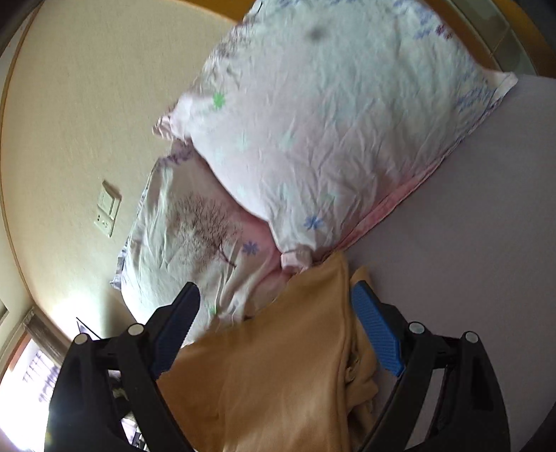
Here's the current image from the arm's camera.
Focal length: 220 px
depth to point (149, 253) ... 359 millimetres
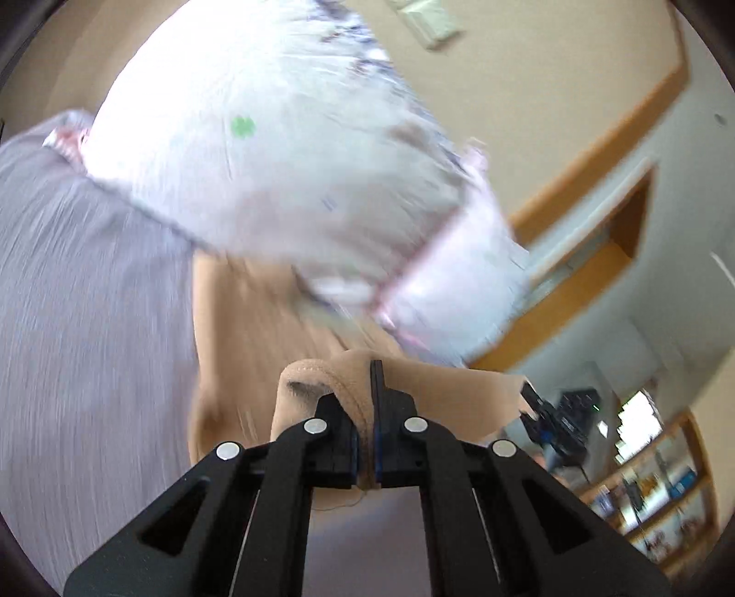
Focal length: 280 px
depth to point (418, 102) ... 275 millimetres
